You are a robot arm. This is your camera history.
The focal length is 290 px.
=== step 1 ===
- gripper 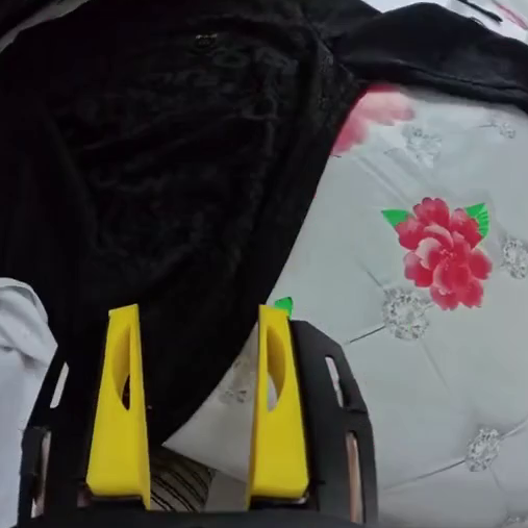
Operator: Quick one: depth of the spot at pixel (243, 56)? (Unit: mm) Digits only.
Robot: 255
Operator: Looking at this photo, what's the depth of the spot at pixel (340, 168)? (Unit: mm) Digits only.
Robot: 222
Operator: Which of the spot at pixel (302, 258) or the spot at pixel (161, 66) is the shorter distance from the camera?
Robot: spot at pixel (302, 258)
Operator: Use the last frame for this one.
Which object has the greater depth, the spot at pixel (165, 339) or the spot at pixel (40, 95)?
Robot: spot at pixel (40, 95)
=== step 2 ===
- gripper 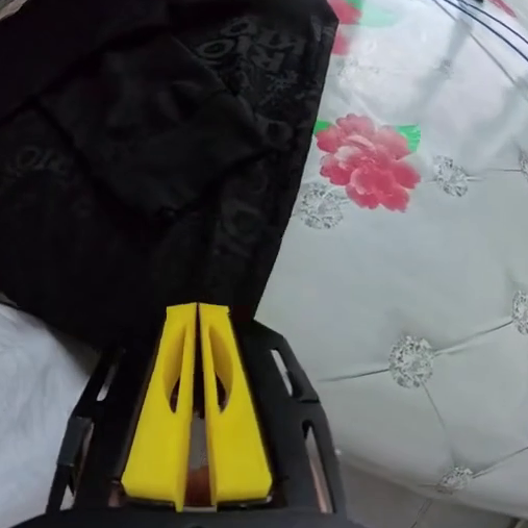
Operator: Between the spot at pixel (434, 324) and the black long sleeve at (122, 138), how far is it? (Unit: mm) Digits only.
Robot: 272
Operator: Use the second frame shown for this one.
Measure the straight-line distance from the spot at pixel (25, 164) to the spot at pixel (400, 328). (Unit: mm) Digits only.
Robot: 348
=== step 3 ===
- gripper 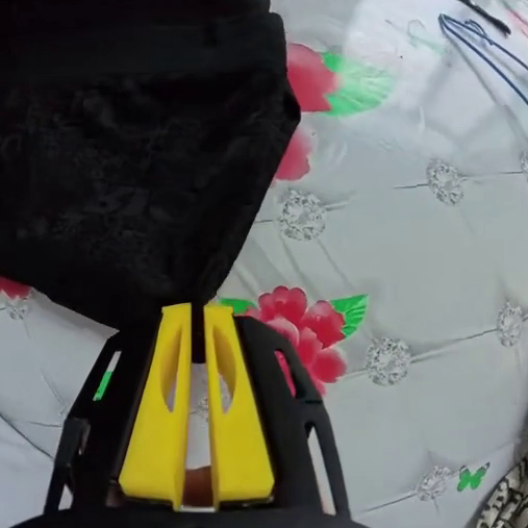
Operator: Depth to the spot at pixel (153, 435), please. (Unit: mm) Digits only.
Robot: 59
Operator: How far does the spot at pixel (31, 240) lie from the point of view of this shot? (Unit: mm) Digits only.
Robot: 183
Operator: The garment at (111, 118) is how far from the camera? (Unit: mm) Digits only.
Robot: 199
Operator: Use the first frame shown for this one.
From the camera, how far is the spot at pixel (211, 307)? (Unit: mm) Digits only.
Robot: 189
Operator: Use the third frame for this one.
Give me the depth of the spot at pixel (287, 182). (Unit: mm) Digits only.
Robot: 203
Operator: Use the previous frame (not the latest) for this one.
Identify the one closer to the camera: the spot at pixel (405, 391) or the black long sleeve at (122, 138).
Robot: spot at pixel (405, 391)
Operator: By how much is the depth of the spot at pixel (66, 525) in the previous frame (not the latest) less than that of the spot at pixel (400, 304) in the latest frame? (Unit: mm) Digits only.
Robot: 167
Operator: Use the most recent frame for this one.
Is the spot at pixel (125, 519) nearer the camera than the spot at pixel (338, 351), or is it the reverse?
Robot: spot at pixel (125, 519)
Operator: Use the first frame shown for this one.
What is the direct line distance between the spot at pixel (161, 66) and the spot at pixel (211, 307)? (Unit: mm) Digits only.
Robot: 253
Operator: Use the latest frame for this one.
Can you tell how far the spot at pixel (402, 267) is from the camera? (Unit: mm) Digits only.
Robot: 200
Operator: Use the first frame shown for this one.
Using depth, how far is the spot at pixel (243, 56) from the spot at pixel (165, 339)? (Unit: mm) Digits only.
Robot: 270
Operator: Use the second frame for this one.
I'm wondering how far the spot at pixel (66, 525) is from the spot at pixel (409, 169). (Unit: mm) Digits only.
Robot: 268
